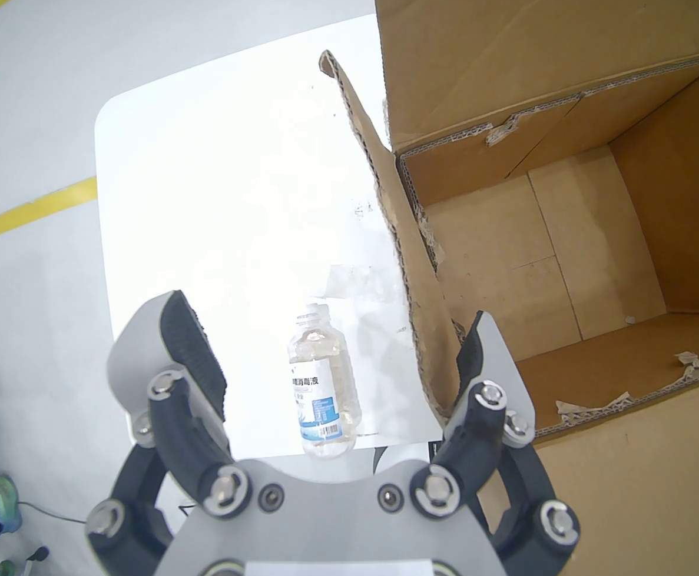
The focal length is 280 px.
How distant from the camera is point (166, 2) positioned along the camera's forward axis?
3.637ft

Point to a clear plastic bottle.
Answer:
[323, 387]

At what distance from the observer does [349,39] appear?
0.391 metres

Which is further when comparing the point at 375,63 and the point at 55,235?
the point at 55,235

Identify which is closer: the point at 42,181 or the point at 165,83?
the point at 165,83

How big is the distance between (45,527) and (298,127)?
2.000 m

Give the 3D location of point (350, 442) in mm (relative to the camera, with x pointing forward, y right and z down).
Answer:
(322, 2, 182)

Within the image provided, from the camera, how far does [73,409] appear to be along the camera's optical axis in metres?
1.067

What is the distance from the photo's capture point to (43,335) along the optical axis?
109.3 cm

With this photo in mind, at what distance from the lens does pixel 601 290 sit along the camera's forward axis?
34.1cm

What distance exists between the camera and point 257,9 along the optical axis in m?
1.068

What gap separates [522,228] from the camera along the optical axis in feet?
1.168

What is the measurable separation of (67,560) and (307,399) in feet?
6.011

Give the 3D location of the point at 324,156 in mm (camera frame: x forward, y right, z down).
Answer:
(387, -34, -180)

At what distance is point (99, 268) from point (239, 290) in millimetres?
1128

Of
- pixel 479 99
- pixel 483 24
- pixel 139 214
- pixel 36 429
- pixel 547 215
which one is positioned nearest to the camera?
pixel 483 24

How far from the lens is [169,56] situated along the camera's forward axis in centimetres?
109.2

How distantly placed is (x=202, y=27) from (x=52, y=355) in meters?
1.530
